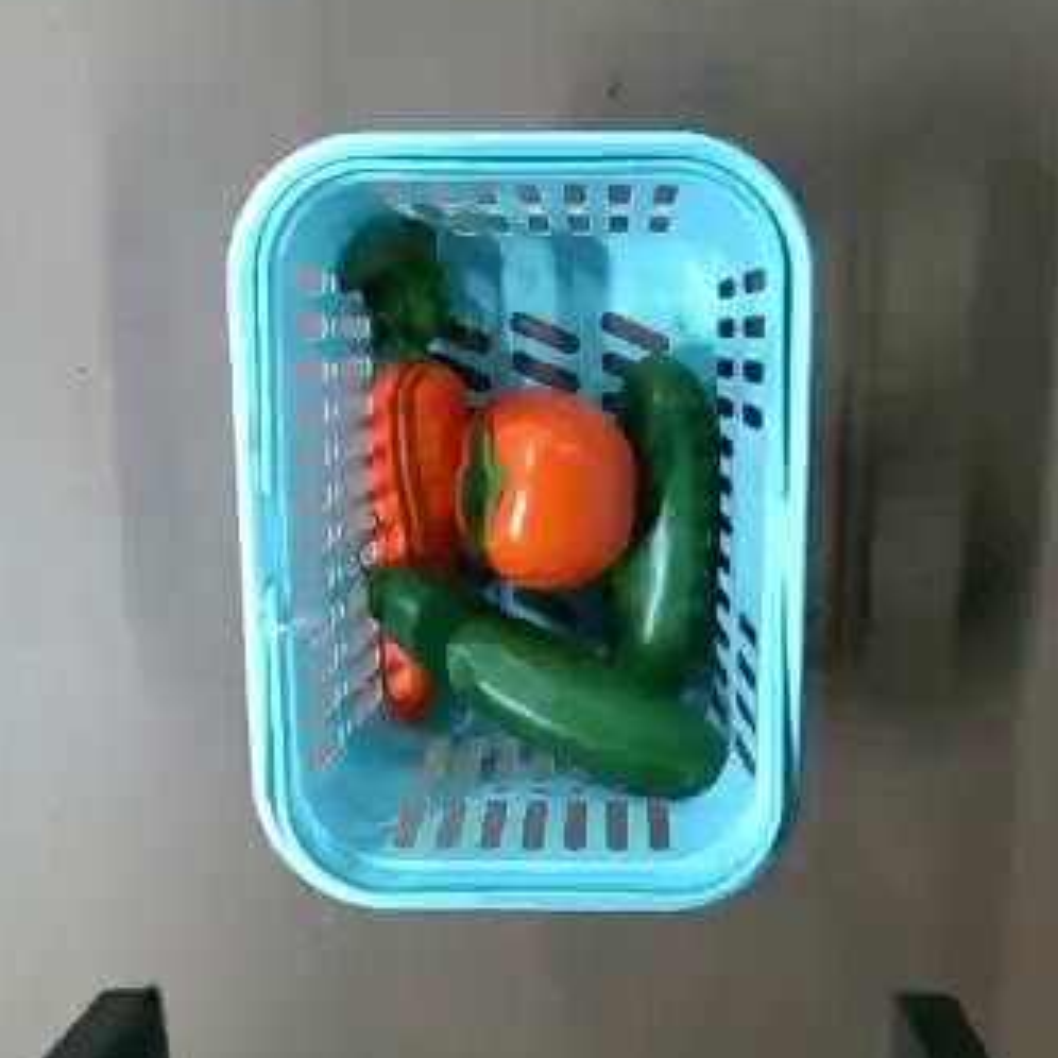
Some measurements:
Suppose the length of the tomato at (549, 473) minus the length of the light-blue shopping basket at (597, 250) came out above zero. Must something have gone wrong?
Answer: Yes
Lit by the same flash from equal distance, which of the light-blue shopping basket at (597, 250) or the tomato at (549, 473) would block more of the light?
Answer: The light-blue shopping basket
